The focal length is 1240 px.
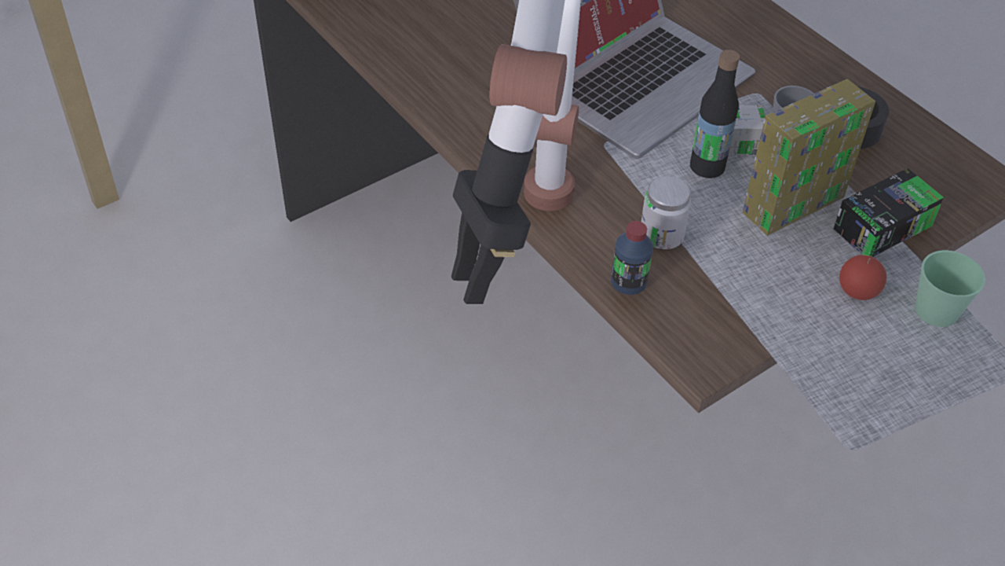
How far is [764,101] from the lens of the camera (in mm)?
2187

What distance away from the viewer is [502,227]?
1273 mm

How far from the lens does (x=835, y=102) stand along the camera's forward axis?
1.871m

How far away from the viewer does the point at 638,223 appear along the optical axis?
1.819 m

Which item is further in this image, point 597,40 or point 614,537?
point 614,537

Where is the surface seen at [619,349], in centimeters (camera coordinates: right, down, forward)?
(25.9, 14.7, 274.7)

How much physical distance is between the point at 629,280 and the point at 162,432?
46.86 inches

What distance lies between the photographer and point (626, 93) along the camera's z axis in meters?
2.175

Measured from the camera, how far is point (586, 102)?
215.4 cm

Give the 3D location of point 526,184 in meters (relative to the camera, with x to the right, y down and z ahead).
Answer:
(0.039, -0.159, 1.989)

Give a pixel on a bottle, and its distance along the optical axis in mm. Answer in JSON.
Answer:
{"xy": [716, 120], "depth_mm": 1961}

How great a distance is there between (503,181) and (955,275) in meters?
0.898

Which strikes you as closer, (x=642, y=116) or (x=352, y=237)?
(x=642, y=116)

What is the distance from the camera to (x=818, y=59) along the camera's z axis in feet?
7.454

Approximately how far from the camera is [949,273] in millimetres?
1862

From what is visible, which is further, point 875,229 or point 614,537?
point 614,537

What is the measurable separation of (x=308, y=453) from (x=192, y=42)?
1.424 metres

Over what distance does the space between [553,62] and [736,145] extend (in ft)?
3.024

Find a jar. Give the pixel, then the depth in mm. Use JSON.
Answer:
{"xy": [666, 211], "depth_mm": 1881}
